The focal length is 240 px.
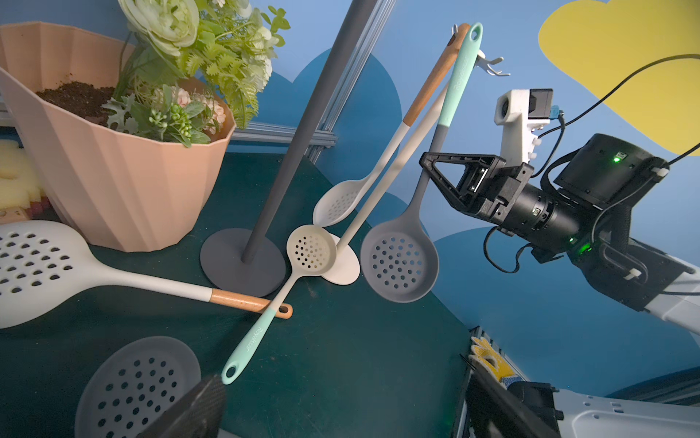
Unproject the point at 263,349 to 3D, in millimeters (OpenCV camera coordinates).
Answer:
(-113, 145, 340)

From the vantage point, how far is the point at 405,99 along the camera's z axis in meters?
0.631

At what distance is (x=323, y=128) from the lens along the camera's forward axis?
0.746 m

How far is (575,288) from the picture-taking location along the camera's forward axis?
55.4 centimetres

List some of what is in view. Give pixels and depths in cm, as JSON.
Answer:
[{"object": "white skimmer", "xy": [337, 204], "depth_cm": 42.8}]

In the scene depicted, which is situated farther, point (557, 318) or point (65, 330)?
point (557, 318)

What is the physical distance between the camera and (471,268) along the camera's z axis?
26.03 inches

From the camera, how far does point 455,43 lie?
0.950ft

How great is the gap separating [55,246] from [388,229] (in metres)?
0.361

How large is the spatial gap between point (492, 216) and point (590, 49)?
438mm

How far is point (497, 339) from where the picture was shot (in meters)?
0.676

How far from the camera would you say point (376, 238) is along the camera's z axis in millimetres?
345

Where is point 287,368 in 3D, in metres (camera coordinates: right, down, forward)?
(-0.081, 0.169, 0.341)

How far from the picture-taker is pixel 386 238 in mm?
342

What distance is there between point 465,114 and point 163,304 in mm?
670

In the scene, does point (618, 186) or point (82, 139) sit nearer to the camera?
point (82, 139)

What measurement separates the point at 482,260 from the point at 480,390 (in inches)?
24.91

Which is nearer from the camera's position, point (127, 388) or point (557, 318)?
point (127, 388)
